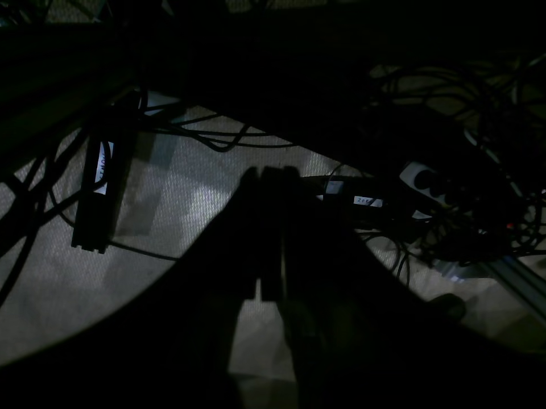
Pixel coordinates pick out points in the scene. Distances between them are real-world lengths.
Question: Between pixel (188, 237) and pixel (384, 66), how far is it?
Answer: around 51.6 centimeters

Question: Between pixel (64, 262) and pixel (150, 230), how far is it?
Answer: around 14.9 centimeters

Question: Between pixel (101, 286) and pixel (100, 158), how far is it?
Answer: around 26.1 centimeters

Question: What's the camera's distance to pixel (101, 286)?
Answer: around 60.6 centimeters

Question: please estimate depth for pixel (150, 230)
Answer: around 61.1 centimeters

